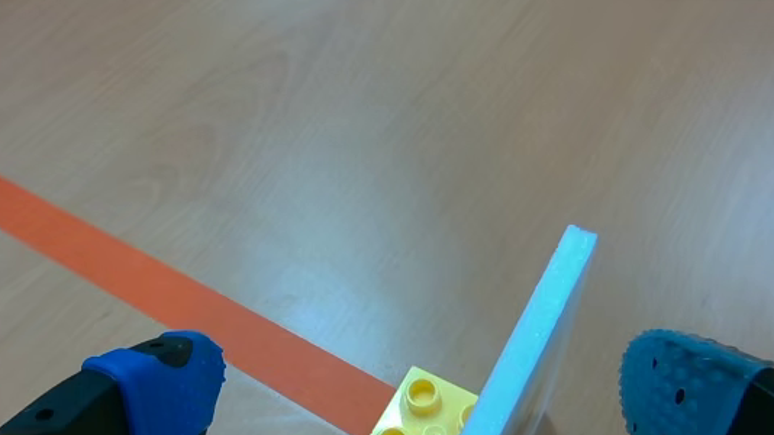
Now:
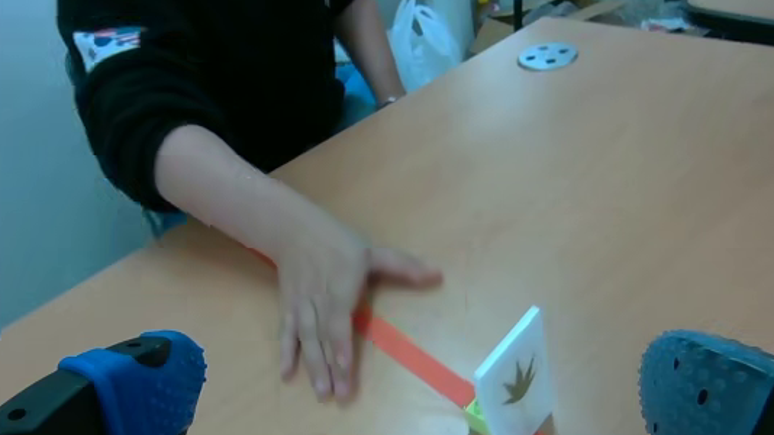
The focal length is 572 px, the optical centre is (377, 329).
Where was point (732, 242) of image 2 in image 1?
out of view
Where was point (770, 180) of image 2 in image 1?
out of view
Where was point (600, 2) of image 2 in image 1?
out of view
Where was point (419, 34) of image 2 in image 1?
out of view
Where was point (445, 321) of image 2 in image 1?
[264, 223]
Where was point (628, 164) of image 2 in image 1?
out of view
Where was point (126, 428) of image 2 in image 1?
on the gripper
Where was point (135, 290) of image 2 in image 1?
out of view
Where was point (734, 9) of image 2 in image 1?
out of view
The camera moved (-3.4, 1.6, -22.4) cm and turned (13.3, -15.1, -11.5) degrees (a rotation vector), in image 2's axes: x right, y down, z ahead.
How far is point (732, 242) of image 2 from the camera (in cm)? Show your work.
In image 1: out of view, so can't triangulate
Estimated depth ≈ 44.1 cm
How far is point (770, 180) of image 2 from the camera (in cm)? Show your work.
In image 1: out of view, so can't triangulate
Estimated depth ≈ 48.3 cm
